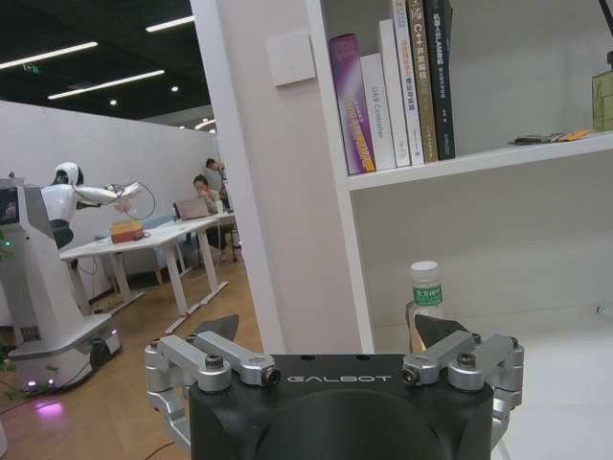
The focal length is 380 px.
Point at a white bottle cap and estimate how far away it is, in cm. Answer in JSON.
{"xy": [424, 270], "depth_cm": 53.4}
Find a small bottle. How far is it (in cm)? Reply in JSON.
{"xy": [426, 302], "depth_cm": 54.1}
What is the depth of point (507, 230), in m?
0.75
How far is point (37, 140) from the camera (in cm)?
367.1
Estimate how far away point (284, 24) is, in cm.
72.8
